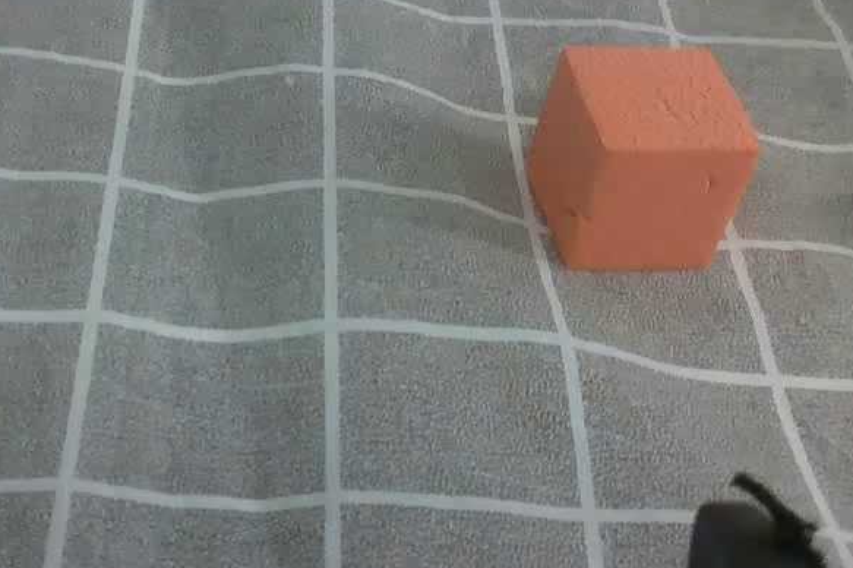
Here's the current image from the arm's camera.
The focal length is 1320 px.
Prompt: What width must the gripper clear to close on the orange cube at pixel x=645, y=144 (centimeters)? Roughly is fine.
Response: 5

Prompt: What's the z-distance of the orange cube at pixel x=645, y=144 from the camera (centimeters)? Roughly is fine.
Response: 27

